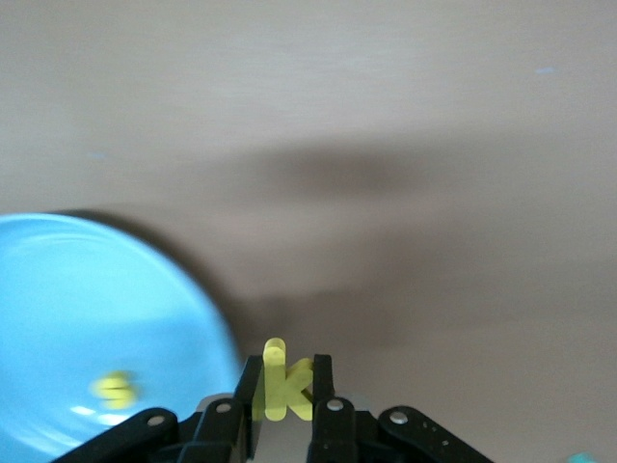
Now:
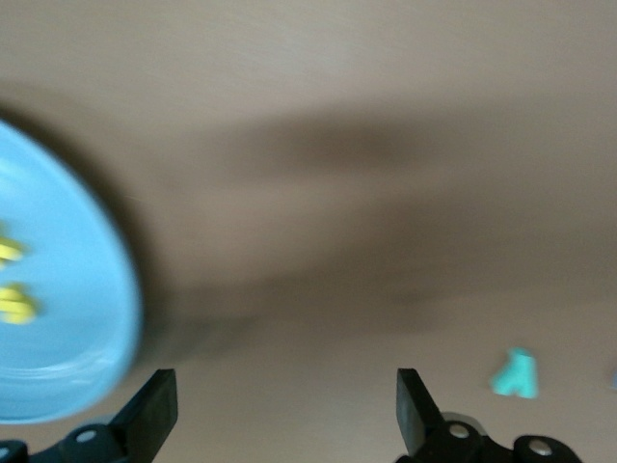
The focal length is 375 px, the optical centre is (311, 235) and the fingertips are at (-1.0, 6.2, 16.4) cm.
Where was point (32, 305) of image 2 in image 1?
[133, 390]
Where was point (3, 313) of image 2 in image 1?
[108, 400]
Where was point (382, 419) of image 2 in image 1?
out of view
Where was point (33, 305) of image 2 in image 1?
[133, 390]
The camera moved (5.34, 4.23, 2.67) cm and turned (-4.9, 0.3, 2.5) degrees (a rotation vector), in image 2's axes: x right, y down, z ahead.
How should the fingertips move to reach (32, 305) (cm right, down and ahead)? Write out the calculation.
Same point in image 1: (133, 390)
Lens distortion: small
With the camera's turn undone = (133, 390) rotated by (4.9, -0.3, -2.5) degrees = (142, 361)
Disparity in x = 142 − 32 = 110 px
Pixels from centre = 142 − 311 = -169 px
Depth = (focal length × move right − pixels from centre × move ahead) ÷ disparity = (375 × 5.34 − (-169) × 2.67) ÷ 110 = (2002.5 − (-451.23)) ÷ 110 = 2453.73 ÷ 110 = 22.3 cm
Right of the camera ≈ -16.8 cm
Down from the camera ≈ 4.2 cm
From the fingertips = (right, down, depth) − fingertips = (-16.8, 4.2, 22.3) − (-1.0, 6.2, 16.4) = (-15.8, -2.0, 5.9) cm
If I closed now, would that point be between the fingertips? no
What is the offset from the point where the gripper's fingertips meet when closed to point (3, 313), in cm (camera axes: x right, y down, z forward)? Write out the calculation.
Same point in image 1: (108, 400)
Lens distortion: small
With the camera's turn undone = (108, 400) rotated by (4.9, -0.3, -2.5) degrees = (119, 372)
Disparity in x = 119 − 3 = 116 px
Pixels from centre = 119 − 311 = -192 px
Depth = (focal length × move right − pixels from centre × move ahead) ÷ disparity = (375 × 5.34 − (-192) × 2.67) ÷ 116 = (2002.5 − (-512.64)) ÷ 116 = 2515.14 ÷ 116 = 21.7 cm
Right of the camera ≈ -18.1 cm
Down from the camera ≈ 4.5 cm
From the fingertips = (right, down, depth) − fingertips = (-18.1, 4.5, 21.7) − (-1.0, 6.2, 16.4) = (-17.1, -1.7, 5.3) cm
If I closed now, would that point be between the fingertips? no
